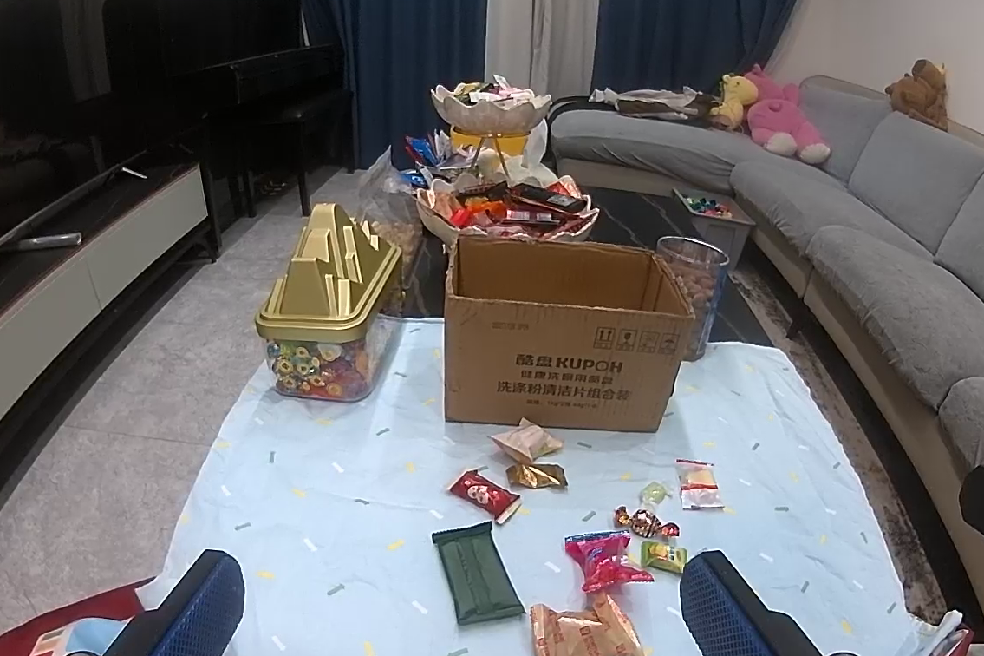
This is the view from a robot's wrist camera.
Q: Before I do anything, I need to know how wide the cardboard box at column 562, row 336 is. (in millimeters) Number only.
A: 228
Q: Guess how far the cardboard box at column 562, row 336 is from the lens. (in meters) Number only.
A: 0.480
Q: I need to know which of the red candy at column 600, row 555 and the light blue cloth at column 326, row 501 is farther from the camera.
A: light blue cloth
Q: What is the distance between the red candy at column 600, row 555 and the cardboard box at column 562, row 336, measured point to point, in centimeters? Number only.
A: 19.9
